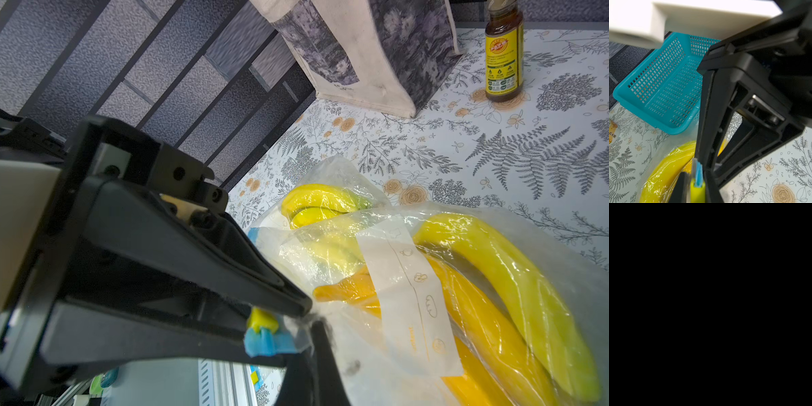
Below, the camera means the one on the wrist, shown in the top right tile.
Required end-effector translation to the blue zip strip seen at column 699, row 173? A rough figure will do.
4 mm right, 13 mm up and 6 mm back.

